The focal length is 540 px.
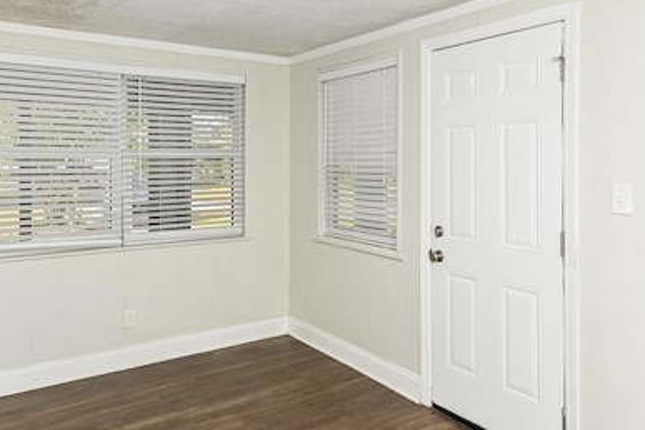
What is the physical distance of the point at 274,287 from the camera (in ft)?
15.6

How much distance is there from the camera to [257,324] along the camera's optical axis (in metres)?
4.66

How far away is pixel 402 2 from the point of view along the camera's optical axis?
3.00 m

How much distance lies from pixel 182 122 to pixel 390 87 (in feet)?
5.47

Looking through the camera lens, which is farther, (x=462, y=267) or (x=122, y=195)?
(x=122, y=195)

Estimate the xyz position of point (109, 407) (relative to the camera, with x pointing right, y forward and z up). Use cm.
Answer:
(-133, 340, -119)

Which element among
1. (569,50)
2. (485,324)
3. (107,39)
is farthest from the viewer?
(107,39)

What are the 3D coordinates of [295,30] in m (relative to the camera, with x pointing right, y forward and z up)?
(-0.19, 3.62, 1.27)

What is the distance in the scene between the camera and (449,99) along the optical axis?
319 cm

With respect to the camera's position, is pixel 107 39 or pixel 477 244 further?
pixel 107 39

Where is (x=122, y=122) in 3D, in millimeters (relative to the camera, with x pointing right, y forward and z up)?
(-1467, 3880, 681)

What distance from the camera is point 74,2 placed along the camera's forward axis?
2957 mm

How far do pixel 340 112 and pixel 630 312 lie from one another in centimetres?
243

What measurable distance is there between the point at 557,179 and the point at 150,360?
314 cm

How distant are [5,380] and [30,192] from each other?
48.9 inches

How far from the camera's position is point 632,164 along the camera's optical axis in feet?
7.72

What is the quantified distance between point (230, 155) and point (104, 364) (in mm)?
1844

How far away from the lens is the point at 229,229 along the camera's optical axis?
452cm

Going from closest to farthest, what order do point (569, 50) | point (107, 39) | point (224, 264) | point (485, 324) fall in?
point (569, 50)
point (485, 324)
point (107, 39)
point (224, 264)

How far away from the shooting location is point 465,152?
3111 mm

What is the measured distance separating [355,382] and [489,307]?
121cm

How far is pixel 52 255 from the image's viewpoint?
369 centimetres

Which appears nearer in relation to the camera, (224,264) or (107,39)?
(107,39)
